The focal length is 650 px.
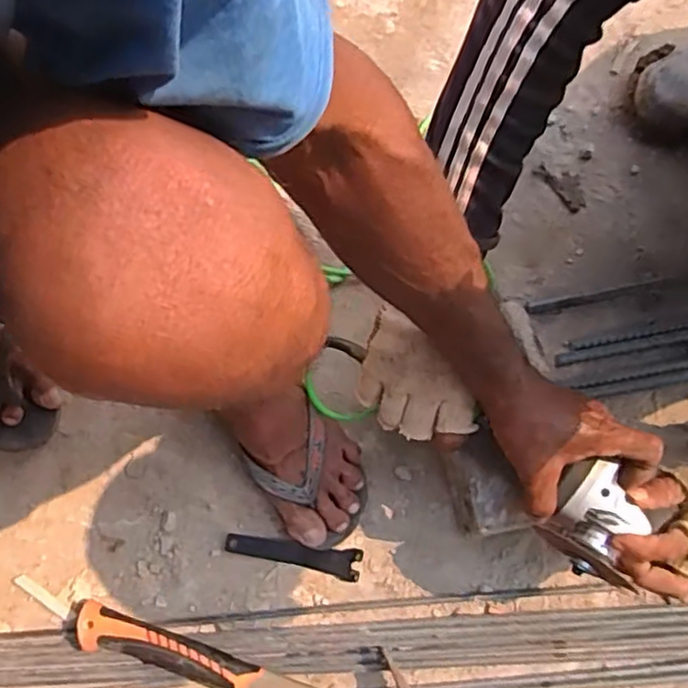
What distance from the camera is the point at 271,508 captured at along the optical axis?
2.148 ft

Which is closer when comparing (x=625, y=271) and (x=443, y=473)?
(x=443, y=473)

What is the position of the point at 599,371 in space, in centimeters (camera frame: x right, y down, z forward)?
(27.2, 3.3, 71.7)

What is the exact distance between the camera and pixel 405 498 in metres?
0.66

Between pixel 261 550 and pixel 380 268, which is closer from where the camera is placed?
pixel 380 268

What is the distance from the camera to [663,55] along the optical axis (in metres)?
0.81

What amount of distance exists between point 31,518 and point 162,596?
16.6cm

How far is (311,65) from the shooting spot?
27.4 cm

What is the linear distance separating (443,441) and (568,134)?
1.548 ft

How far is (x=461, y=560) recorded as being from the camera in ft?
2.14

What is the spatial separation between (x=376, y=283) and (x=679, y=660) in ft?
1.63

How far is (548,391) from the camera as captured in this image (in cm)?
50.4

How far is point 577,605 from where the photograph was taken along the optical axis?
2.085 feet

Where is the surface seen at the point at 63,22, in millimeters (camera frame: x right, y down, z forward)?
(-87, -98, 208)

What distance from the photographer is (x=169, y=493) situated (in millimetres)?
659

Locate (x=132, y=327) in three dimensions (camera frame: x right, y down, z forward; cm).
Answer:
(-6.8, -0.5, 20.7)

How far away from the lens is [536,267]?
2.502ft

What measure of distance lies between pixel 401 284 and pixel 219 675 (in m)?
0.41

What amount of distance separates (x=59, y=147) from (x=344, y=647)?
54.0 cm

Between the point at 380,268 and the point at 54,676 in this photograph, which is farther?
the point at 54,676

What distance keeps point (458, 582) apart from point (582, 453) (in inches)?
8.50

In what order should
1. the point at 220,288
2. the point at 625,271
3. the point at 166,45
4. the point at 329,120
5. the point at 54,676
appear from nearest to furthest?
the point at 166,45 < the point at 220,288 < the point at 329,120 < the point at 54,676 < the point at 625,271

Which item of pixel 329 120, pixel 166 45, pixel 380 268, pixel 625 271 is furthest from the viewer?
pixel 625 271
